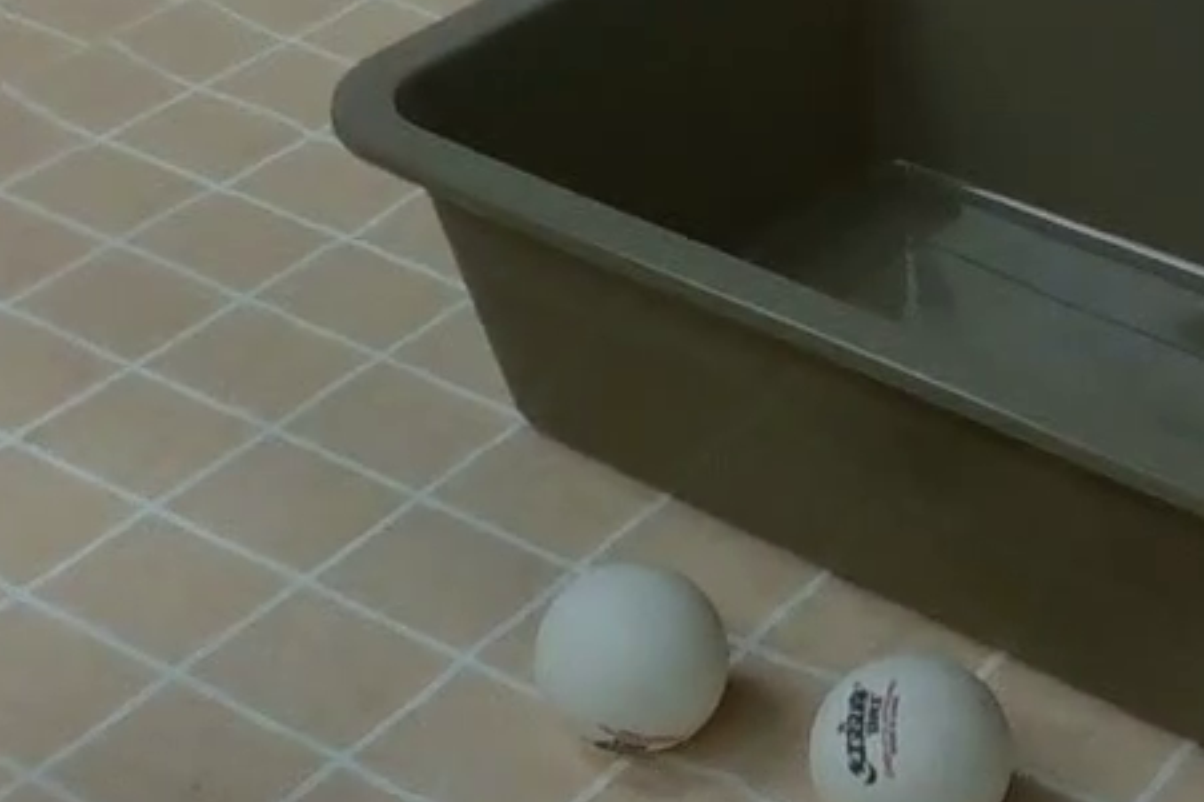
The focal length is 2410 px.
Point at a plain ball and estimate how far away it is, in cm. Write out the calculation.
Location: (635, 630)
Edge pixels: (562, 588), (704, 721)
Size in pixels = √((704 - 562)² + (721 - 588)²) = 195 px
Actual size ≈ 4.0 cm
Distance from the camera = focal length · actual size / size in pixels = 2410 · 4.0 / 195 = 49.4 cm
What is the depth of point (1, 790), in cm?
49.7
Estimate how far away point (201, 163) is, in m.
0.72
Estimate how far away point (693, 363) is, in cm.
52.8
